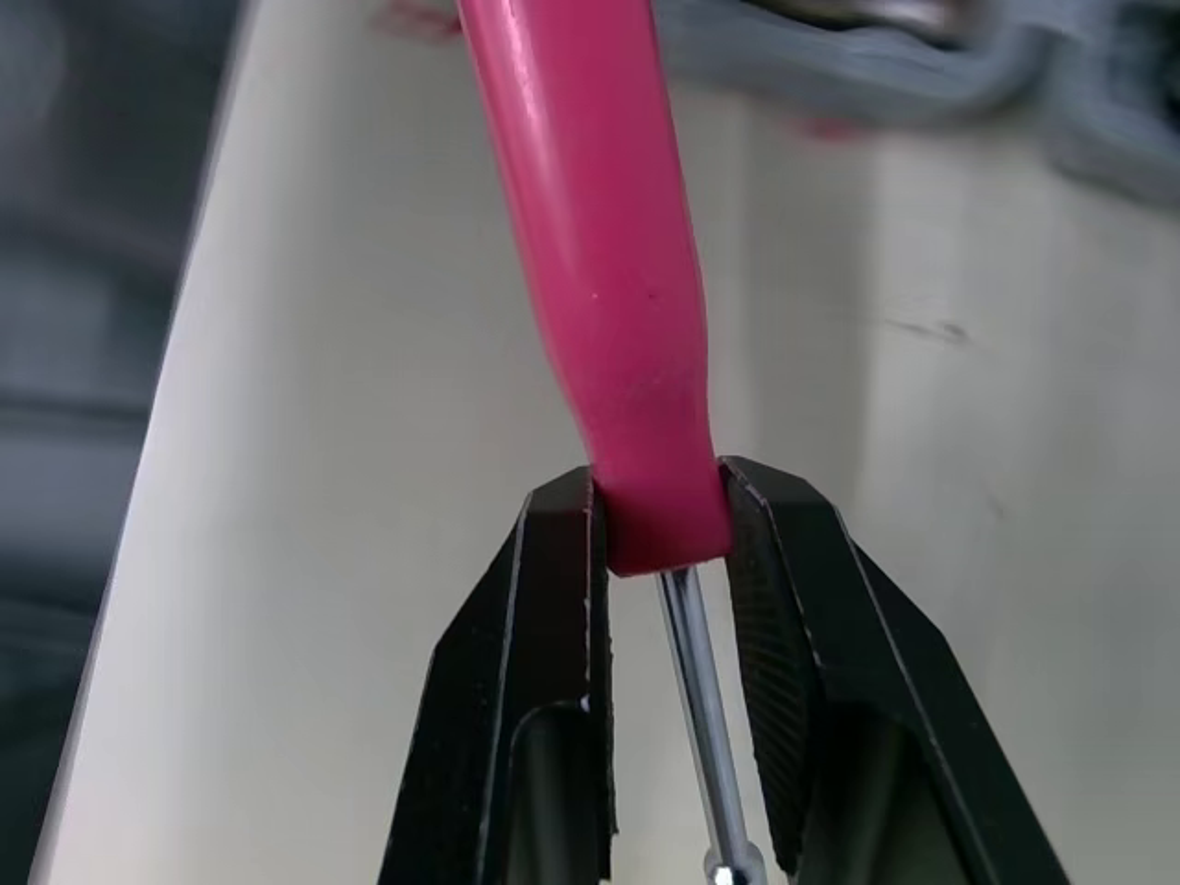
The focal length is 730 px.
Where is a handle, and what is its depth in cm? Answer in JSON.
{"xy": [572, 78], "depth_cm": 7.6}
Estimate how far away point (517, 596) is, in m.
0.068
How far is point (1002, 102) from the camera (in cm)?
13.4
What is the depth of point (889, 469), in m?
0.142
